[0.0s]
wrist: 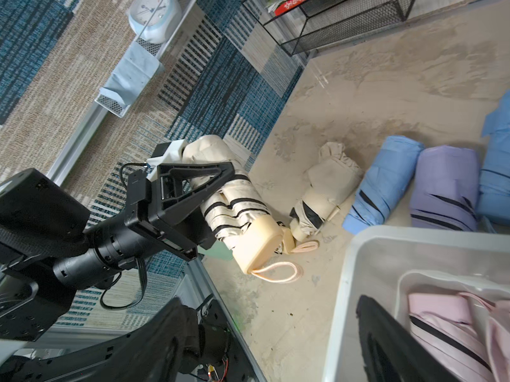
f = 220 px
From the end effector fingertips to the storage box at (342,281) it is 126 millimetres.
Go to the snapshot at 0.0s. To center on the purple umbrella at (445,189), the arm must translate right.
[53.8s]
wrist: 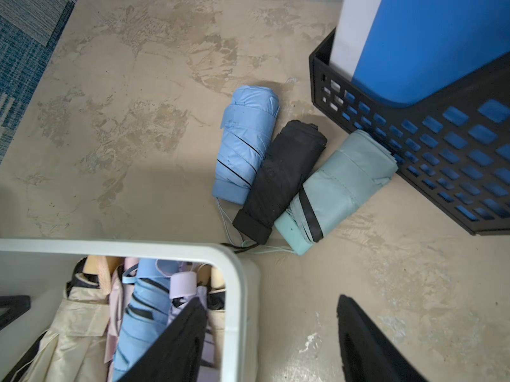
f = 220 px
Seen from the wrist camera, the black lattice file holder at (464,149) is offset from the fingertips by 156 millimetres to the right.
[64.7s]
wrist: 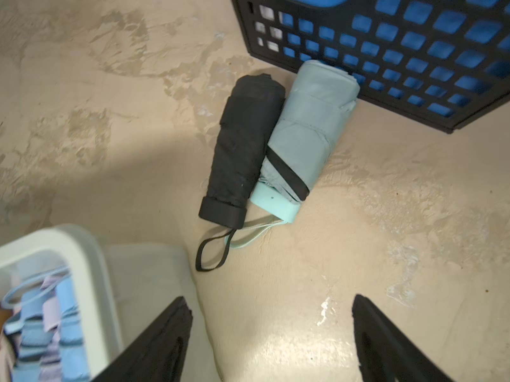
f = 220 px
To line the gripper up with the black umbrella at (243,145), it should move 31 millimetres to the left and 24 millimetres up.
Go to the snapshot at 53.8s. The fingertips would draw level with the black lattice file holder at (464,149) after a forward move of 108 millimetres.
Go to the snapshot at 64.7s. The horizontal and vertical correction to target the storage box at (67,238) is 121 millimetres to the left and 7 millimetres up.
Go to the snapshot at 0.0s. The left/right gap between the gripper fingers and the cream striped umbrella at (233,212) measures 37 millimetres to the left.
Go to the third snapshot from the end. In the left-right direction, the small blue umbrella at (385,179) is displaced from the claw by 171 millimetres to the right.
